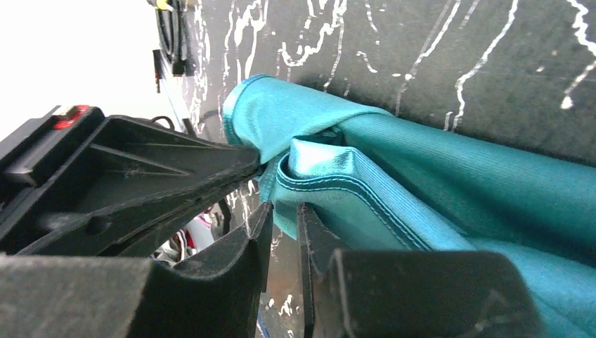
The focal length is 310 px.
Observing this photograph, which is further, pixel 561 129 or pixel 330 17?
pixel 330 17

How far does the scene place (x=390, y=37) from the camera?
112 millimetres

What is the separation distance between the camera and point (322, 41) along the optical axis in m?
0.147

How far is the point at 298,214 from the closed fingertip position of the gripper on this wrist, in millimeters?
18

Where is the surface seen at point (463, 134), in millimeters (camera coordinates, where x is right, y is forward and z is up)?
(52, 96, 12)

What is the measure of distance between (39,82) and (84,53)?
89mm

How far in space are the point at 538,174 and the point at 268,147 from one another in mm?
109

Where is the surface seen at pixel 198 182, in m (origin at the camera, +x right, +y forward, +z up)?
(-0.048, 0.145, -0.005)

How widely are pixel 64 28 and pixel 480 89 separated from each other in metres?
0.602

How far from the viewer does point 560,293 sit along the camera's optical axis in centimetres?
6.6

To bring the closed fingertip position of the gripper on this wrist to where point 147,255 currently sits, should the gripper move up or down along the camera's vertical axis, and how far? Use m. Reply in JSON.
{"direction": "down", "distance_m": 0.023}

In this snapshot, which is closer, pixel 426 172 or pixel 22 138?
pixel 426 172

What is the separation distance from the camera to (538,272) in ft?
0.230

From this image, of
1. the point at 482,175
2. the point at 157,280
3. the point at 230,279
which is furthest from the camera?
the point at 482,175

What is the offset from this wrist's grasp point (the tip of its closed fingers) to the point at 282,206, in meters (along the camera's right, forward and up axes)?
(0.000, 0.006, 0.000)

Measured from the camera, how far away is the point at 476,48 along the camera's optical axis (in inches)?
3.43

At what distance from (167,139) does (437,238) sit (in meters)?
0.139

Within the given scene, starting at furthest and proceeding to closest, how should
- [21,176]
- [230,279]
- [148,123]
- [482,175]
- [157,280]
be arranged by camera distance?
1. [148,123]
2. [21,176]
3. [482,175]
4. [230,279]
5. [157,280]

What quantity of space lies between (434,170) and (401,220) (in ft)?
0.064

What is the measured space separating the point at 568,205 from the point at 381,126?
0.188ft

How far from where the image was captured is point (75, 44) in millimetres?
492

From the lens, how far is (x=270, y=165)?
0.526ft

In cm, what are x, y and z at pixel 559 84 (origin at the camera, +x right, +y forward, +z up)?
(6.3, 7.3, 2.1)

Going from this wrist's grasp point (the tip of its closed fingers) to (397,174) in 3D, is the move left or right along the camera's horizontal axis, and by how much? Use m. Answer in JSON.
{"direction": "right", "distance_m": 0.044}

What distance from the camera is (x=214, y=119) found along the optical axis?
33.0cm

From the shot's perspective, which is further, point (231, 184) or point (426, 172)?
point (231, 184)

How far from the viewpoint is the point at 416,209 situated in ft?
0.325
